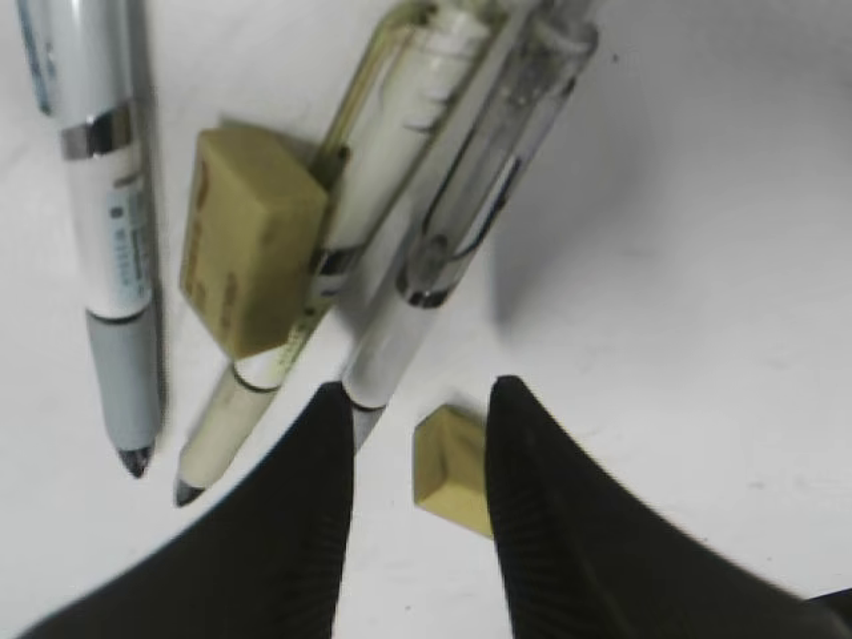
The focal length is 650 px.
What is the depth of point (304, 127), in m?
0.107
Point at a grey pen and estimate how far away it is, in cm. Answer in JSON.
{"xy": [75, 39], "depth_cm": 9.1}
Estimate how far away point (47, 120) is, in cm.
10.5
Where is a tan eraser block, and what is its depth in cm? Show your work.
Pixel: (450, 435)
Endpoints: (444, 406), (453, 520)
Size in pixels = sqrt((453 - 444)^2 + (520 - 406)^2) = 114 px
Physical size ≈ 2.5 cm
Depth = focal length * physical size / size in pixels = 650 * 2.5 / 114 = 14.3 cm
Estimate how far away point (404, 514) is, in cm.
18.1
